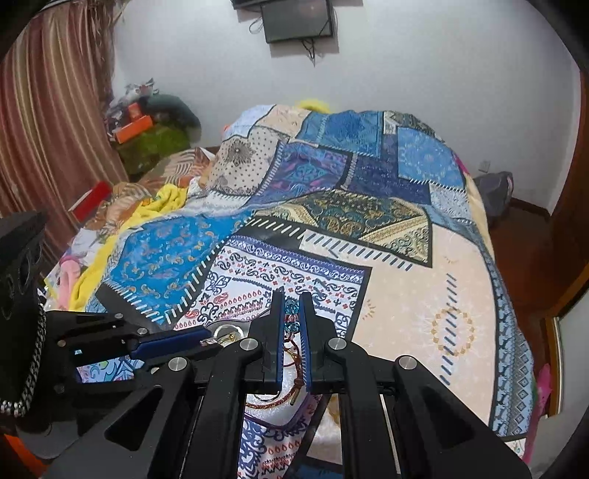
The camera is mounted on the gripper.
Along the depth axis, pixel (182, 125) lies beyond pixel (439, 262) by 48.3 inches.
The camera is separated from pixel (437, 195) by 17.3 inches.
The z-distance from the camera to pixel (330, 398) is 5.6 inches.
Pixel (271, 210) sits 11.8 inches from the camera.
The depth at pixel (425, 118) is 40.5 inches.
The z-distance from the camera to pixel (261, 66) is 43.7 inches.
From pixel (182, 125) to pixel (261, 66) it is 29.8 inches.
